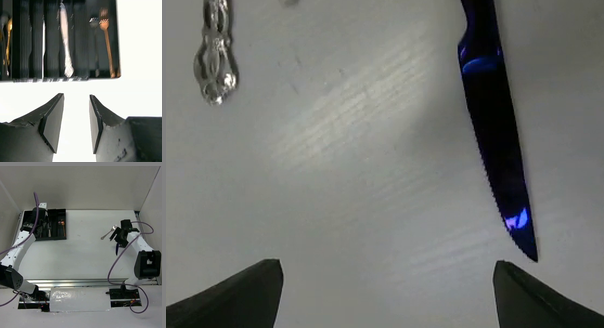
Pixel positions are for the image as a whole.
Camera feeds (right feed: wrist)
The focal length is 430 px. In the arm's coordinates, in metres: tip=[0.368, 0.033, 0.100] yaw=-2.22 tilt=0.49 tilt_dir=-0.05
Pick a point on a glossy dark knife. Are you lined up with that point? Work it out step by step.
Glossy dark knife: at (490, 122)
Where the gripper would land: (440, 182)
Gap right in the picture ≈ 0.023 m
Gap up in the picture ≈ 0.034 m
Picture right, in the arm's axes = (cos(yaw), sin(yaw)) = (cos(-2.22), sin(-2.22)) = (-0.605, -0.797)
Picture up, in the arm's axes = (-sin(yaw), cos(yaw)) = (0.797, -0.605)
Move = gap right · picture right + gap up · picture up = 0.023 · (-0.605, -0.797) + 0.034 · (0.797, -0.605) = (0.013, -0.039) m
New position = tip + move = (0.368, 0.033) + (0.013, -0.039) = (0.381, -0.006) m
Distance to move = √(0.013² + (-0.039)²) = 0.041 m
Lined up (within 0.02 m)? 0.041 ≥ 0.02, so no
